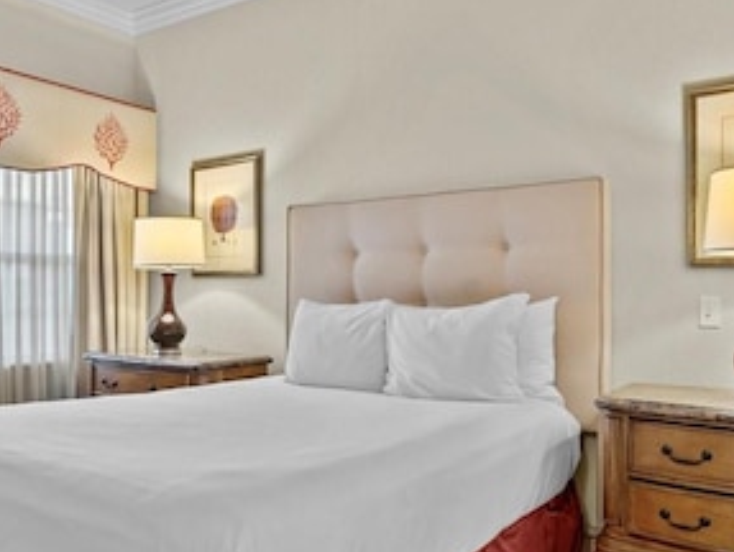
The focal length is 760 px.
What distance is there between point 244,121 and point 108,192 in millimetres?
952

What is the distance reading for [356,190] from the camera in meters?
3.79

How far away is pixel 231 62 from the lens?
170 inches

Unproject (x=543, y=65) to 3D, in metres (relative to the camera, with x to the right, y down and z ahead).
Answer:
(0.72, -0.87, 3.26)

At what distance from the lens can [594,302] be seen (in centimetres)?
304

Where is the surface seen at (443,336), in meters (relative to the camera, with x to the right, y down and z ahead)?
(0.28, 0.24, 2.93)

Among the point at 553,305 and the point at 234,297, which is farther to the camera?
the point at 234,297

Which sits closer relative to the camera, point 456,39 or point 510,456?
point 510,456

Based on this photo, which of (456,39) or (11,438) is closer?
(11,438)

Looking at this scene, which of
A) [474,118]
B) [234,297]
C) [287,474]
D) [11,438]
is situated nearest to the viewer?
[287,474]

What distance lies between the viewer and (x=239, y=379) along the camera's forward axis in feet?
12.6

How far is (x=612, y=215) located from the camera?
3.06 metres

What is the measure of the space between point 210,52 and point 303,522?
3572 millimetres

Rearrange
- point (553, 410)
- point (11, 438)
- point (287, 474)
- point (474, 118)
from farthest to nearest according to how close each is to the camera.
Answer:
point (474, 118) > point (553, 410) > point (11, 438) > point (287, 474)

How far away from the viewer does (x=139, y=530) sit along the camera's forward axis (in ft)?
4.40

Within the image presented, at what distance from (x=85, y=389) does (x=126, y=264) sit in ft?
2.67

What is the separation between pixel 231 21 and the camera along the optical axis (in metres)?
4.34

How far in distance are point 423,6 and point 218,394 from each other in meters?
2.04

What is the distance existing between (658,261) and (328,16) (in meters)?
2.07

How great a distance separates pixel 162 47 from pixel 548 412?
10.9 feet

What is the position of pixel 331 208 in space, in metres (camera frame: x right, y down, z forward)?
(-0.19, -0.33, 3.80)

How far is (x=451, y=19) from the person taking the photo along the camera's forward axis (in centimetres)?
353

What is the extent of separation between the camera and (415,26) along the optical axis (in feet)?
11.9
